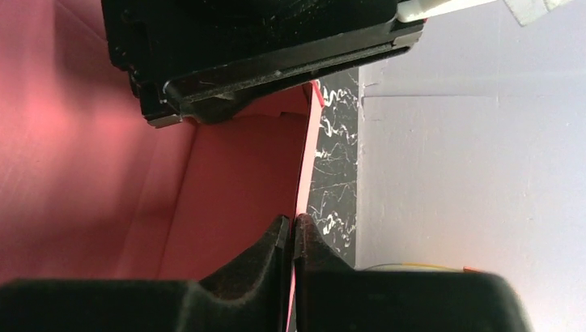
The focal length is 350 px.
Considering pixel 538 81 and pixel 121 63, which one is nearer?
pixel 121 63

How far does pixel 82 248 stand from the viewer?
0.147 m

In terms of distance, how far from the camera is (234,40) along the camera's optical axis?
0.321 feet

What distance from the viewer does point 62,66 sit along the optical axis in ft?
0.460

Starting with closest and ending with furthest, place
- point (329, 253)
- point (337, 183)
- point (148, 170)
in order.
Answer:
point (329, 253)
point (148, 170)
point (337, 183)

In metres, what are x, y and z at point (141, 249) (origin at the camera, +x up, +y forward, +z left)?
(-0.041, 0.174, 0.074)

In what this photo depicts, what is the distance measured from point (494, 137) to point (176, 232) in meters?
0.564

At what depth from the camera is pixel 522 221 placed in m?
0.559

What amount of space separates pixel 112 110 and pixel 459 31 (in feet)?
1.988

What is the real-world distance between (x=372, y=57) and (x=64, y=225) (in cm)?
13.5

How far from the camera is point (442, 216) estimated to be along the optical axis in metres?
0.607

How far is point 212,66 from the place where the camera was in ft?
0.320

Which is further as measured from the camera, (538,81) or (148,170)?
(538,81)

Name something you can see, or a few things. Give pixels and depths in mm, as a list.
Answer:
- paper box (71, 160): 144 mm

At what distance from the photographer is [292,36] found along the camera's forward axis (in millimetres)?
98

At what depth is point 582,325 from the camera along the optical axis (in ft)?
1.720

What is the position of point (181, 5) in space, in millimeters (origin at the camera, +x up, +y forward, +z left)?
(45, 101, 31)

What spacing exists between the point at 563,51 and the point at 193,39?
65.0cm
